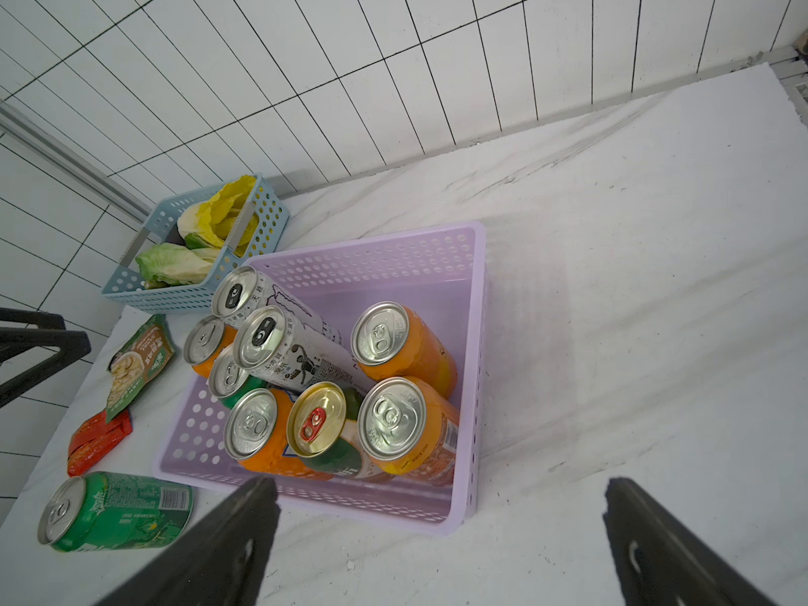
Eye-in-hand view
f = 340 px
Prompt: For alignment with the orange can seen at x=408, y=418, what lateral step should the arm take?
Response: About 2.4 cm left, I think.

Prompt: In the direction the fingers point, how far is the basket seen at x=421, y=268 ahead of the jaws?
Response: About 32.9 cm along the axis.

Prompt: How much reach is still needed along the approach axis to get level with the orange can seen at x=408, y=418?
Response: Estimated 11.7 cm.

Prompt: Is the basket seen at x=421, y=268 leftward or rightward of the gripper?
Response: My answer: left.

